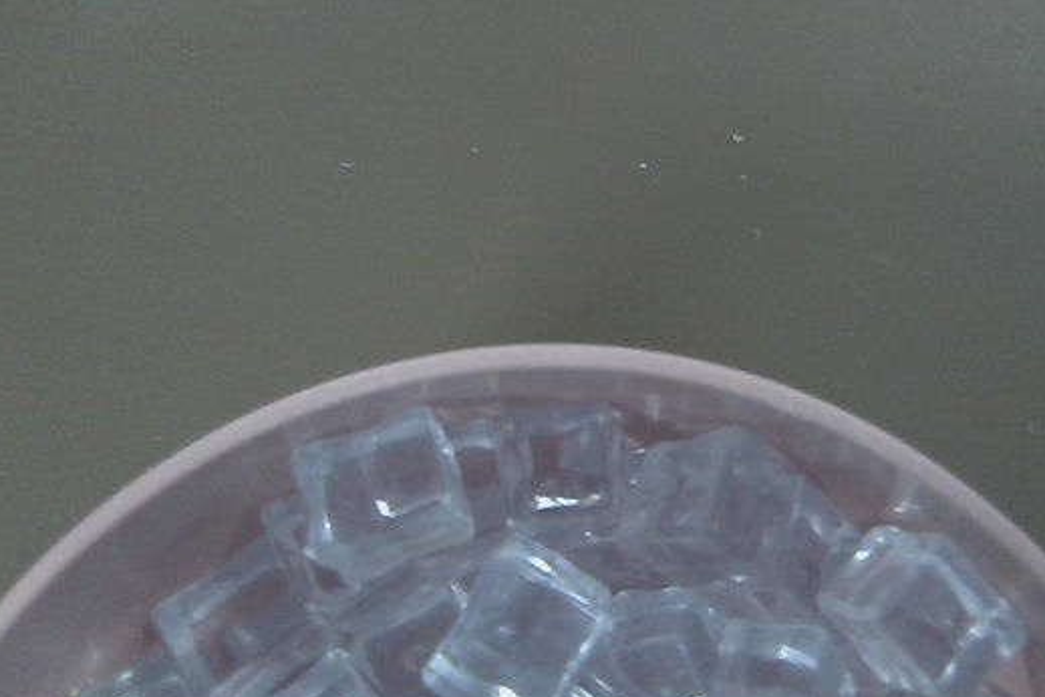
Operator: in the frame, does the round pink bowl at pixel column 71, row 623 sit left or right of the ice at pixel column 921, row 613?
Robot: Left.
Operator: Is the ice more than 1.8 centimetres wide?
Robot: Yep.
